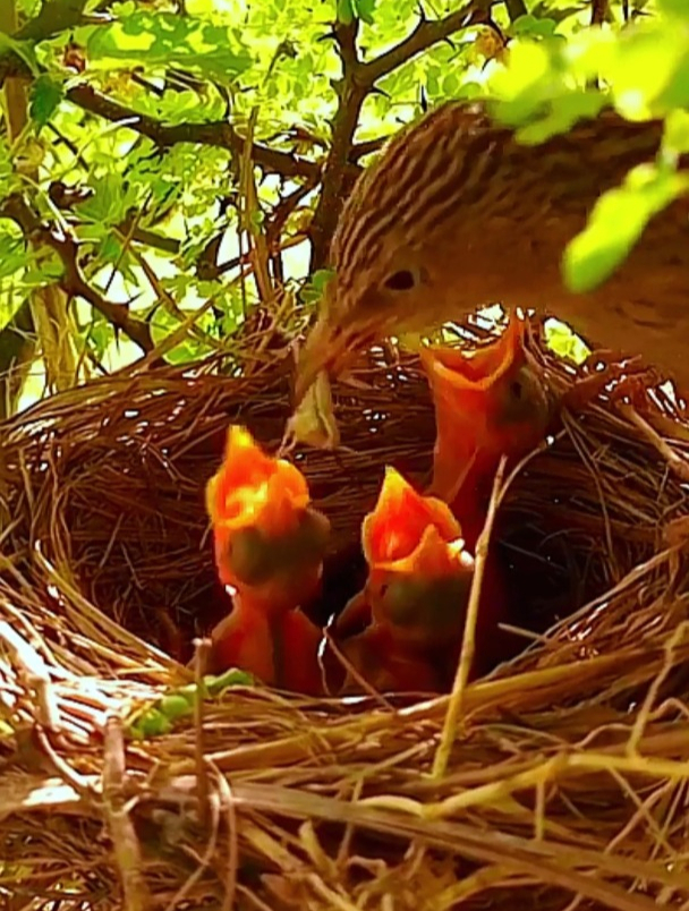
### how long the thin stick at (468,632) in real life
42 mm

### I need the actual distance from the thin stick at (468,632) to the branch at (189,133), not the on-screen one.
150 mm

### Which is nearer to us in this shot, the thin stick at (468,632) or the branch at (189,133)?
the thin stick

